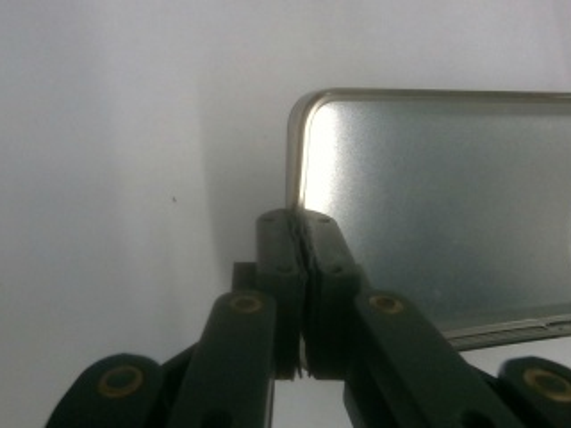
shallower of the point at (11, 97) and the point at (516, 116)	the point at (516, 116)
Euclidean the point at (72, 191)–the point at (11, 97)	40 mm
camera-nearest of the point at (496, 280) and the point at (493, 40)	the point at (496, 280)
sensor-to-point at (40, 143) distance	133 mm
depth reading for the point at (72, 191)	135 mm
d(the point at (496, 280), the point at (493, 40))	121 mm
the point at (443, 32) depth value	173 mm
